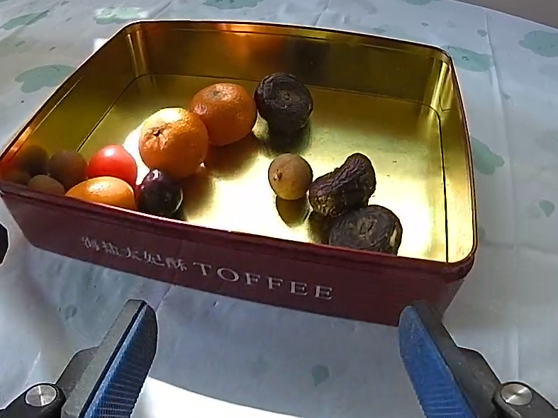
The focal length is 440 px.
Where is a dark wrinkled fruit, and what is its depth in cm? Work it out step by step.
Position in the image: (340, 190)
Edge pixels: (314, 209), (374, 169)
Apparent size = sqrt((374 - 314)^2 + (209 - 169)^2) = 72 px
Physical size: about 3.6 cm
Depth = focal length * physical size / apparent size = 440 * 3.6 / 72 = 22.0 cm
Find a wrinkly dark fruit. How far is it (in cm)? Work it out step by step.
Position in the image: (285, 101)
Edge pixels: (269, 75), (299, 130)
Apparent size = sqrt((299 - 269)^2 + (130 - 75)^2) = 63 px
Physical size: about 4.0 cm
Depth = focal length * physical size / apparent size = 440 * 4.0 / 63 = 27.9 cm
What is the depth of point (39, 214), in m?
0.194
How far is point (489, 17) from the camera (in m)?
0.413
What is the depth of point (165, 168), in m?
0.235
